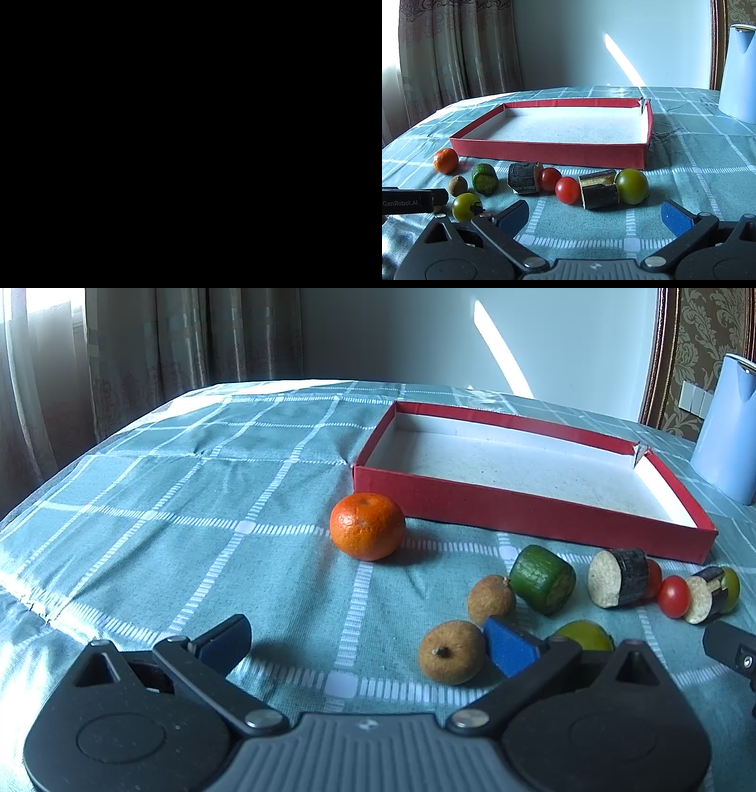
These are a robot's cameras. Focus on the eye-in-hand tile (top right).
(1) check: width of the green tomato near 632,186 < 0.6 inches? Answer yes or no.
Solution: no
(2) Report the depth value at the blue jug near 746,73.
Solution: roughly 13.4 inches
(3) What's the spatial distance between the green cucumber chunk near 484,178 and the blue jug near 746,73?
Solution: roughly 20.5 inches
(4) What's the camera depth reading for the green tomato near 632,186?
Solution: roughly 7.2 inches
